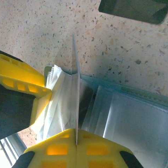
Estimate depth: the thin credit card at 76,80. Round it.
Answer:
13 cm
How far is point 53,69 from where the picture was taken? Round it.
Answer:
15 cm
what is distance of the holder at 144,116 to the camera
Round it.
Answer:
9 cm
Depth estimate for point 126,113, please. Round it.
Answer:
10 cm
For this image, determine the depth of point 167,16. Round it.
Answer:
9 cm
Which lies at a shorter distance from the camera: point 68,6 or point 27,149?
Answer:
Point 27,149
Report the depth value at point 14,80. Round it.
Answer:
12 cm
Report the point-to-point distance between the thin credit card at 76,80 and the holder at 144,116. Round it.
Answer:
7 cm
